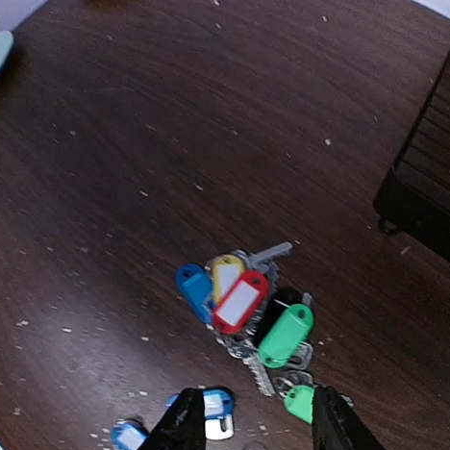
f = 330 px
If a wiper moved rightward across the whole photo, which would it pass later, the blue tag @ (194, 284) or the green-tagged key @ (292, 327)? the green-tagged key
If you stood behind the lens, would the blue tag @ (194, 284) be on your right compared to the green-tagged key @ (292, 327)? no
